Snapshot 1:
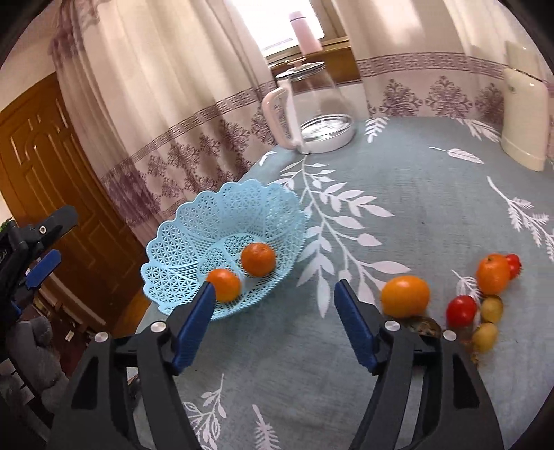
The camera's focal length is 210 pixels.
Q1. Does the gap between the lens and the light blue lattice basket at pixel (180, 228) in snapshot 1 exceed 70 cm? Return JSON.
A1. {"answer": false}

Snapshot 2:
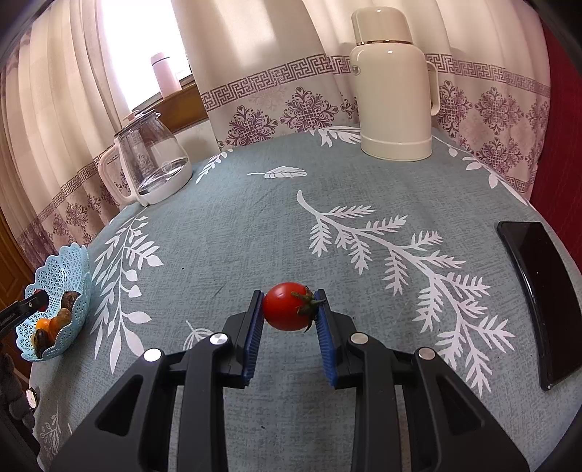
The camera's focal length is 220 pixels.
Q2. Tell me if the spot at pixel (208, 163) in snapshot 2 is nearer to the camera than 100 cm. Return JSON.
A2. {"answer": true}

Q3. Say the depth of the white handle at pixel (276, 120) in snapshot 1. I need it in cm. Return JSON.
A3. {"answer_cm": 37.7}

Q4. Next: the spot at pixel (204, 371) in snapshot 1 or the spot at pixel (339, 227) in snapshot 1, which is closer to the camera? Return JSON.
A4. {"answer": "spot at pixel (204, 371) in snapshot 1"}

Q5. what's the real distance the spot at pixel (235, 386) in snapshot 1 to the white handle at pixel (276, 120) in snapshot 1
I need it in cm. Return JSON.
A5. {"answer_cm": 42.1}

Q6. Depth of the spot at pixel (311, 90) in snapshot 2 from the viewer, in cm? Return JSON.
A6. {"answer_cm": 44.4}

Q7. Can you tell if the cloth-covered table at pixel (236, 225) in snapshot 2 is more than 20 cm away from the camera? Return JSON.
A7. {"answer": true}

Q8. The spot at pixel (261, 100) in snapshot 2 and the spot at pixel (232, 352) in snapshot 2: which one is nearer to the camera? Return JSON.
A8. {"answer": "spot at pixel (232, 352) in snapshot 2"}

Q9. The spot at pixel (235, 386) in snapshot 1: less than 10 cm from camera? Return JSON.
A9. {"answer": false}

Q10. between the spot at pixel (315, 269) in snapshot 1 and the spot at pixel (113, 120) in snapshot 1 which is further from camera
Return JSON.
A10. {"answer": "spot at pixel (113, 120) in snapshot 1"}

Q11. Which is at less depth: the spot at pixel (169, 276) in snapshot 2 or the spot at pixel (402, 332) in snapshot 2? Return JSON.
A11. {"answer": "spot at pixel (402, 332) in snapshot 2"}

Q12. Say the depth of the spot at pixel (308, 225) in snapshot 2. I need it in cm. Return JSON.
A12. {"answer_cm": 22.4}

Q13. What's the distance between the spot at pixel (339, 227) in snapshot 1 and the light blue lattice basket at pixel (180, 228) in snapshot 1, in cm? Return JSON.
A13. {"answer_cm": 22.9}

